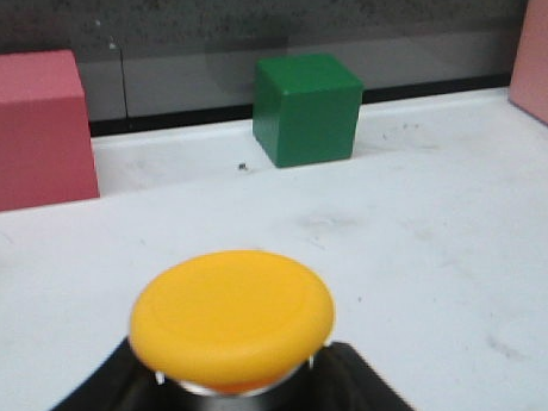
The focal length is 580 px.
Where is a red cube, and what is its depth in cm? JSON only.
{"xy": [17, 104], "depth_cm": 26.8}
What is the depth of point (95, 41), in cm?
33.3
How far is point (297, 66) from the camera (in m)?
0.344
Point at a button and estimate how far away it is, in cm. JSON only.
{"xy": [228, 321], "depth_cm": 10.3}
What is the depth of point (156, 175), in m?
0.335
